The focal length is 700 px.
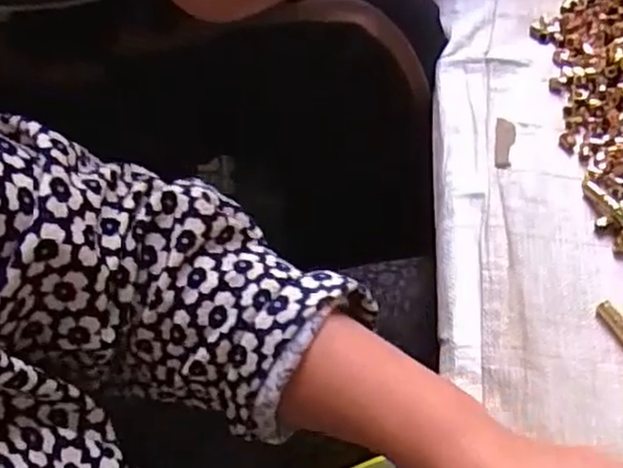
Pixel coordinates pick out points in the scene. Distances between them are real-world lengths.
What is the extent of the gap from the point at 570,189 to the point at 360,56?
172 millimetres

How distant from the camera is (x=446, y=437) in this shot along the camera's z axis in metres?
0.311

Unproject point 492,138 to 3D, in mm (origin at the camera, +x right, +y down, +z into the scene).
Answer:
(127, -66, 486)

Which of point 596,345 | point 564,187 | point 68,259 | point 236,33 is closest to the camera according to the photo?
point 68,259

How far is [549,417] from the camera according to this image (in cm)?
37.3

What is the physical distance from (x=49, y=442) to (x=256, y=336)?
9.8 centimetres

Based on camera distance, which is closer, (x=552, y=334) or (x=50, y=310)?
(x=50, y=310)

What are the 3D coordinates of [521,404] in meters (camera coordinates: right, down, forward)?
(0.118, 0.096, 0.376)

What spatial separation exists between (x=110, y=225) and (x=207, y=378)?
0.279ft

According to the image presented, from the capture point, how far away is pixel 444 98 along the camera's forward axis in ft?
1.682

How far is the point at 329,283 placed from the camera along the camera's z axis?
354mm

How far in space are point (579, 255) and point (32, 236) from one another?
1.028 feet

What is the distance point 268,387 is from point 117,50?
1.080ft

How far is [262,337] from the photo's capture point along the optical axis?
335mm

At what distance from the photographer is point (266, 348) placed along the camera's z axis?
33.3 cm

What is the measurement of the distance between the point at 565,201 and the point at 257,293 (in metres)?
0.234

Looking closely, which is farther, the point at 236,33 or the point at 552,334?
the point at 236,33

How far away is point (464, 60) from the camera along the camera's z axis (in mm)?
530

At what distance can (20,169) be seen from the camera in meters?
0.319

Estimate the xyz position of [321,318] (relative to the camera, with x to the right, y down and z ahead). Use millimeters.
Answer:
(5, 41, 339)

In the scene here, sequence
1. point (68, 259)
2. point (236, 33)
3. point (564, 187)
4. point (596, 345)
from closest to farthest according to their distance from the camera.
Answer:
point (68, 259)
point (596, 345)
point (564, 187)
point (236, 33)

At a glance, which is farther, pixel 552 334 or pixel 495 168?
pixel 495 168

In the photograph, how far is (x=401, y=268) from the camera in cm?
50.4
